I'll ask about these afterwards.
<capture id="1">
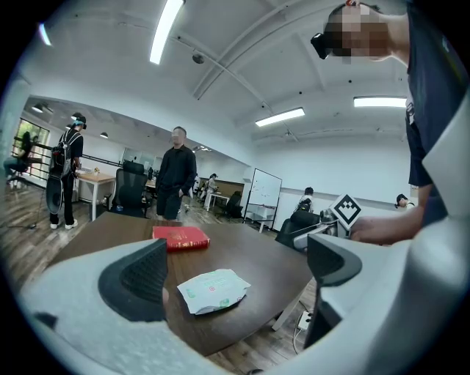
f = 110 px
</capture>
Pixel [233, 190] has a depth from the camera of 5.2 metres.
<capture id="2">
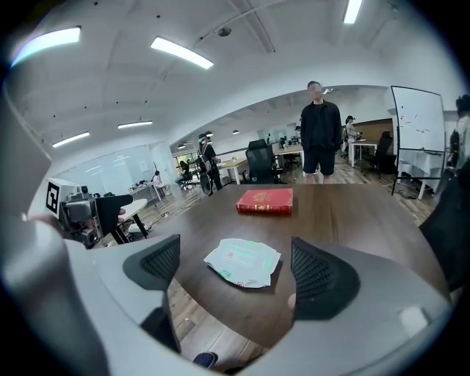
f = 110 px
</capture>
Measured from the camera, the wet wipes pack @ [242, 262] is 0.3 metres away.
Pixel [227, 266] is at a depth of 0.3 metres.
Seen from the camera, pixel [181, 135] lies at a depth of 4.5 metres.
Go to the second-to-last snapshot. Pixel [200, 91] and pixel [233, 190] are 4.1 metres apart.
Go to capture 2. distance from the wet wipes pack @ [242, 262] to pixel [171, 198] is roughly 4.5 metres
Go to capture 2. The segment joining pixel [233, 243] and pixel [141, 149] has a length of 6.0 metres.
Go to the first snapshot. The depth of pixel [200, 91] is 2.5 metres.
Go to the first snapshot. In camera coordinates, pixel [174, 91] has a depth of 2.3 metres.
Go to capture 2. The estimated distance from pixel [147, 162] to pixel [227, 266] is 5.9 metres.
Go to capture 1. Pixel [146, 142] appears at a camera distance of 4.1 metres.
